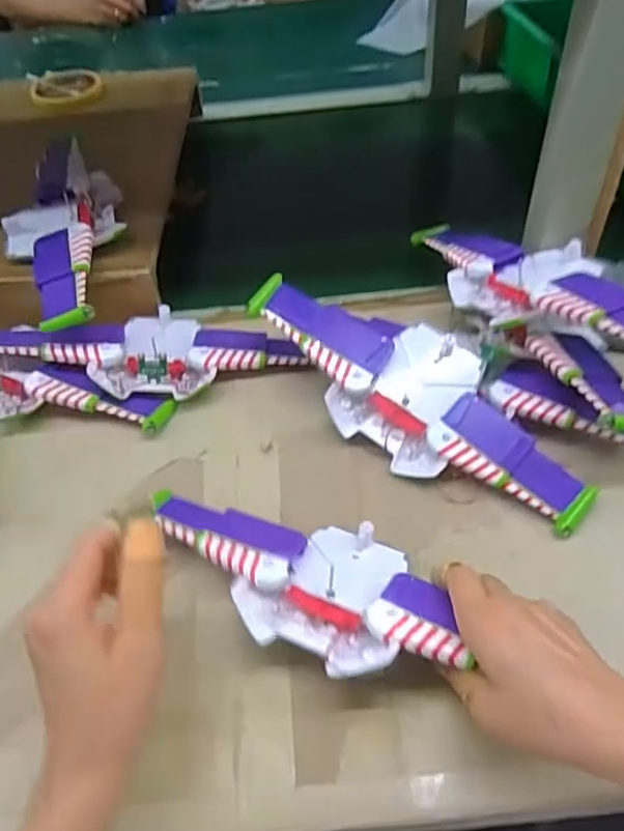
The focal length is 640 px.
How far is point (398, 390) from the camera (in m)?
0.472
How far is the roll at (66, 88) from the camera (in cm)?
84.8
